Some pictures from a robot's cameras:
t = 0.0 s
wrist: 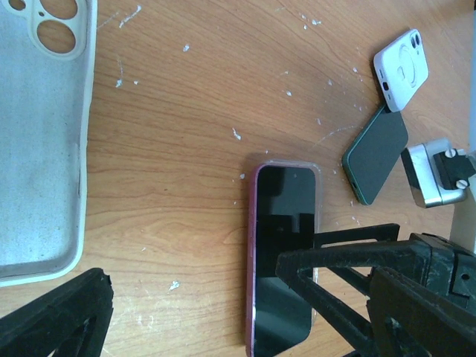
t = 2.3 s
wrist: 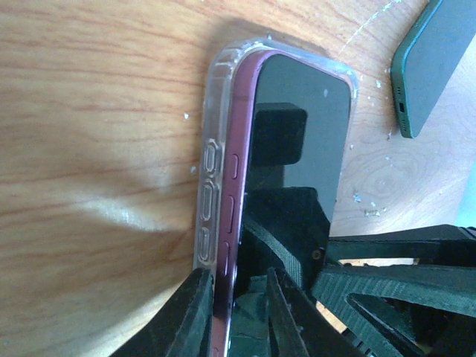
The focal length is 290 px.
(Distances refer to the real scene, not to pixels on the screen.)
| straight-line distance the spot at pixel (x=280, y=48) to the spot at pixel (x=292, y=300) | 0.077 metres |
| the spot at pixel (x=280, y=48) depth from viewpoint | 0.095 metres |
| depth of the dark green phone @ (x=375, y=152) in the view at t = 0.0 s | 0.341 metres |
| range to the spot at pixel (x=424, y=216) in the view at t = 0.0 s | 0.466 metres |
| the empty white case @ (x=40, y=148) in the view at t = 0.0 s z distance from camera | 0.139 metres |
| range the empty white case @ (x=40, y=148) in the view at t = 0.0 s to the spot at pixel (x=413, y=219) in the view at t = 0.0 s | 0.478 metres |
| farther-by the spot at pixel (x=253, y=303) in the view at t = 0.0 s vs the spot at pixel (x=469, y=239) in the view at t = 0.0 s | 0.043 metres |
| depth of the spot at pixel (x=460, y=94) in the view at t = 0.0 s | 0.595 metres |
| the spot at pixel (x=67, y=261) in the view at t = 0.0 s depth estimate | 0.143 metres |
